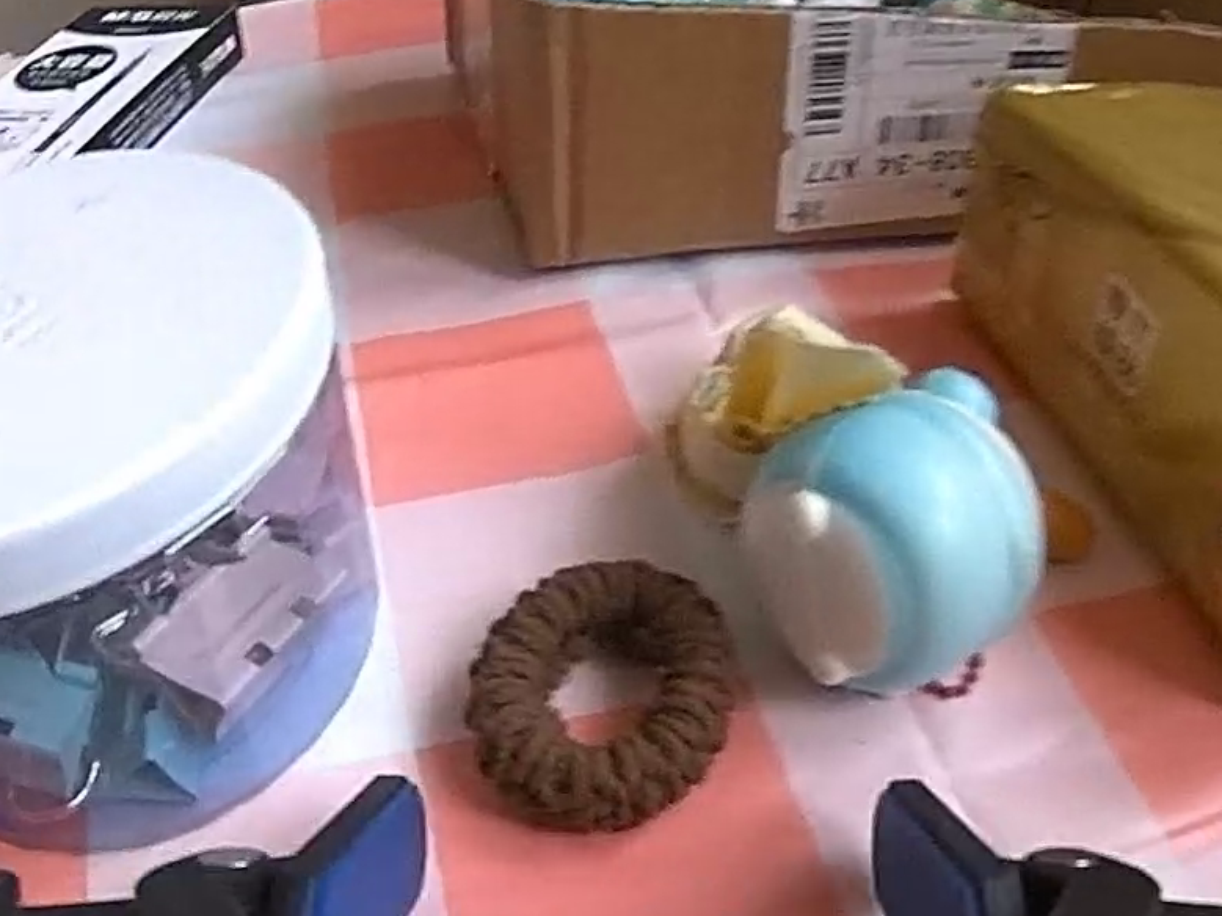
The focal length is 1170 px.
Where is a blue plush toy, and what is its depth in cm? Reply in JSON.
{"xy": [890, 556], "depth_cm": 16.4}
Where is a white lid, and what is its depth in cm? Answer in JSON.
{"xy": [43, 446], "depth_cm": 13.0}
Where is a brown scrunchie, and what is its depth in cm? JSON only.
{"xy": [603, 712], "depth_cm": 18.9}
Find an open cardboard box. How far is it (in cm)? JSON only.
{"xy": [670, 132], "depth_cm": 25.2}
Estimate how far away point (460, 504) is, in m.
0.224
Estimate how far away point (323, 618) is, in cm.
17.8
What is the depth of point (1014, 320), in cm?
24.7
